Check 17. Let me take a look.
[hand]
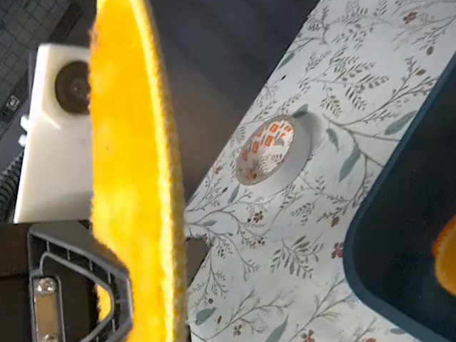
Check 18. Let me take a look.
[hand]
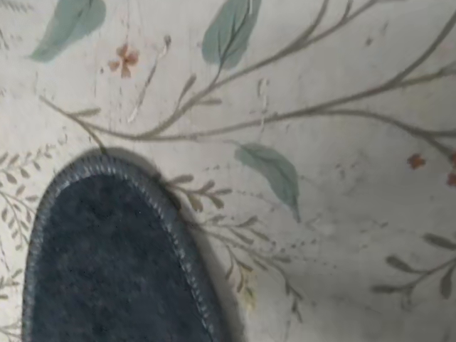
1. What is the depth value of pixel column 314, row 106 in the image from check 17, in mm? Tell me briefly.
That's 584 millimetres.
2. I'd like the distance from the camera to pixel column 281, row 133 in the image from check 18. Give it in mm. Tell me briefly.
149 millimetres from the camera.
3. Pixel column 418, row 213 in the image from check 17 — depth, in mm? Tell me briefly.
355 millimetres from the camera.
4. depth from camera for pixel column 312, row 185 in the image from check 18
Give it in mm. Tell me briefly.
About 145 millimetres from the camera.
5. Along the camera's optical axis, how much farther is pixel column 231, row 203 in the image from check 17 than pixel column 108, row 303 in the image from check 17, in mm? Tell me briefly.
Looks like 444 millimetres.
